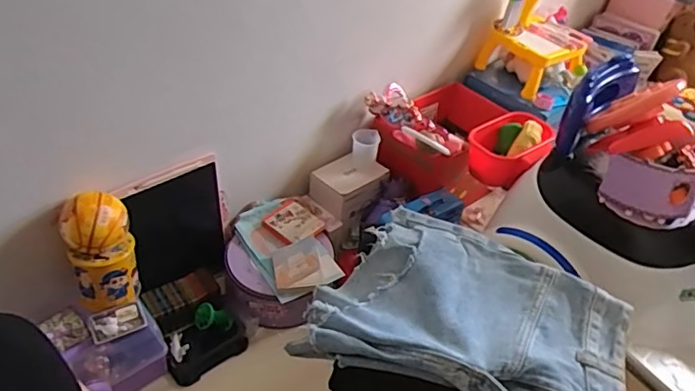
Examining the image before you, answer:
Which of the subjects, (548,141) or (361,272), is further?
(548,141)

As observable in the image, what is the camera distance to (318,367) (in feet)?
3.00

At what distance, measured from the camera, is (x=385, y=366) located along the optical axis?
593mm

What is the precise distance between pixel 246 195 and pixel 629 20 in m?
1.31

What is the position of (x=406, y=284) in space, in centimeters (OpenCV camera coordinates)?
(7.4, 11.2, 68.0)

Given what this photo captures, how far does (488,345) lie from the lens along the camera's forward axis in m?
0.60

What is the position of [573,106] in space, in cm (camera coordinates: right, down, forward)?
(35.0, -13.9, 84.3)

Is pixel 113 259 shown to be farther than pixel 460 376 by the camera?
Yes

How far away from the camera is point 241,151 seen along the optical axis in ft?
3.38

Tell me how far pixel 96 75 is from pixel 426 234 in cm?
49.7

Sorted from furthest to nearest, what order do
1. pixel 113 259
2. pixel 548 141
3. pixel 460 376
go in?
pixel 548 141 → pixel 113 259 → pixel 460 376

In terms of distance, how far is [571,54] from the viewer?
1.24 meters

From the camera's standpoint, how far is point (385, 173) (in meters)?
1.15

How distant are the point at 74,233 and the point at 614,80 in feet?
2.81

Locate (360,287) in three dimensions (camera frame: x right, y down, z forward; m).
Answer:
(0.016, 0.119, 0.697)

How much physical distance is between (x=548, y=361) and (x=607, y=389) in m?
0.07

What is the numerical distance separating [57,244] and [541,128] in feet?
2.85

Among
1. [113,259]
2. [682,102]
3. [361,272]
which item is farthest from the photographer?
[682,102]

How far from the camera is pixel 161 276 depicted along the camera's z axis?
1.14 metres

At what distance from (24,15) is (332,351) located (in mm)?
532

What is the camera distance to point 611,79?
861 mm

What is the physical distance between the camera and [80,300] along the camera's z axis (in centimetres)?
82.8

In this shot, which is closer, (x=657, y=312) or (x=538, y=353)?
(x=538, y=353)
